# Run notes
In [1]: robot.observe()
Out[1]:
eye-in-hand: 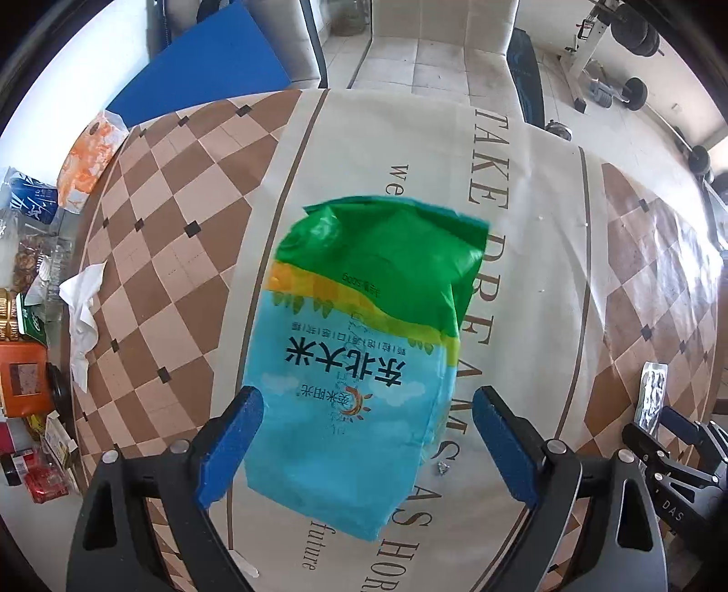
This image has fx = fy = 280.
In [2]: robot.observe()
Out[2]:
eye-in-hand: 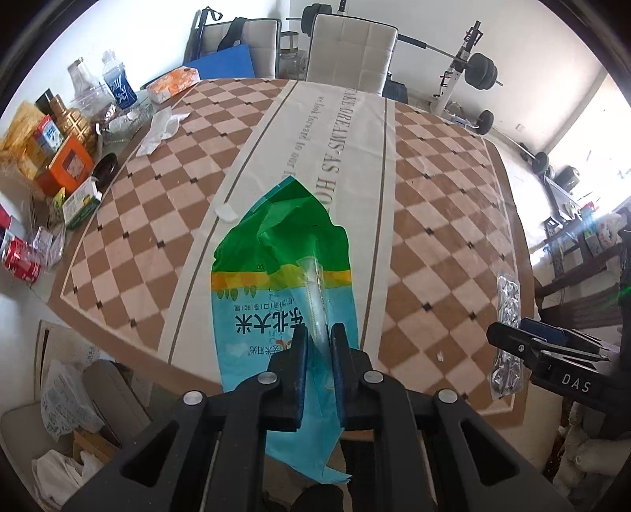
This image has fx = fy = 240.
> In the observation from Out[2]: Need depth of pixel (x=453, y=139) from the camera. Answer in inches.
18.3
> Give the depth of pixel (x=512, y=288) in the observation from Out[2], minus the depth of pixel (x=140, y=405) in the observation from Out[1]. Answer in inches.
5.9
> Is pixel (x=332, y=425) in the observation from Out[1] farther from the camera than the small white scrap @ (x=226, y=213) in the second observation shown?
no
